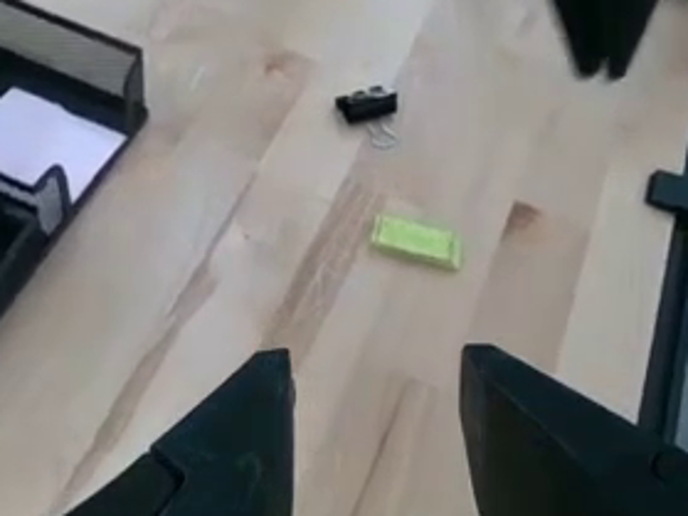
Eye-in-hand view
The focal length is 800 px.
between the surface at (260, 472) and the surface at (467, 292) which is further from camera surface at (467, 292)
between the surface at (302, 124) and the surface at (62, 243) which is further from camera surface at (302, 124)
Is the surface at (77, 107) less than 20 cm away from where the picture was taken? no
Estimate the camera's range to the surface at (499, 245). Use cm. 45.0
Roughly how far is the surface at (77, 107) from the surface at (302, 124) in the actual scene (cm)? 13.0
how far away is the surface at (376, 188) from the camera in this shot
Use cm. 45.7
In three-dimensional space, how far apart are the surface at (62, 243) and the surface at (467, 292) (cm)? 21.3
